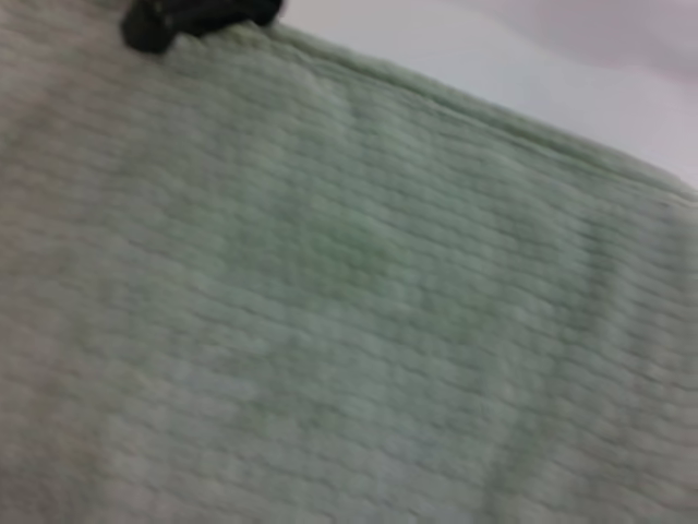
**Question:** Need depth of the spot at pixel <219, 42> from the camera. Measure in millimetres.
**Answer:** 315 millimetres

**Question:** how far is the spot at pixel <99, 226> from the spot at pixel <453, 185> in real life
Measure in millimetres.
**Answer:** 156 millimetres

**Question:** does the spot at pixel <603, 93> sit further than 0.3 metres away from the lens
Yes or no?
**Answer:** Yes

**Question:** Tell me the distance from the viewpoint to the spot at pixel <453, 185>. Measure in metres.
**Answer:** 0.309 metres

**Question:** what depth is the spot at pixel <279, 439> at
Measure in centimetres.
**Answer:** 23.7 centimetres

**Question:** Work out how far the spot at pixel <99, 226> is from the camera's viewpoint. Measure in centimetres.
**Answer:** 25.4 centimetres

